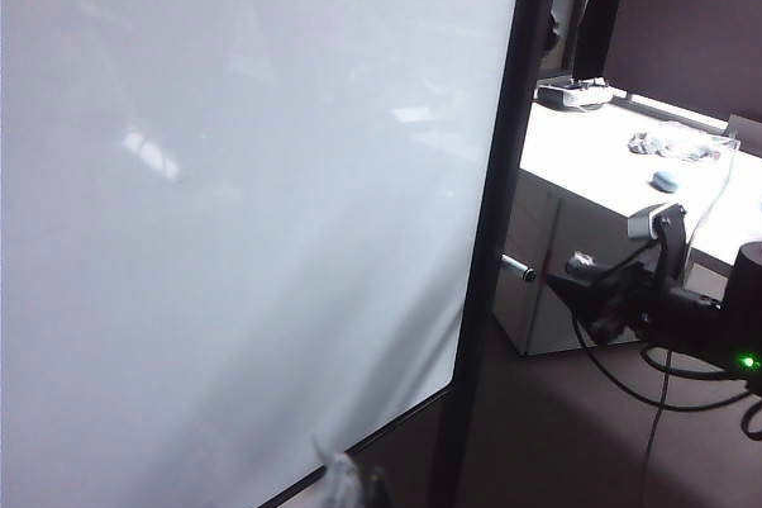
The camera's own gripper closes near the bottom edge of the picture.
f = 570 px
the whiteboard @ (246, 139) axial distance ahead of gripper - 12 inches
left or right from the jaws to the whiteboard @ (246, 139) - left
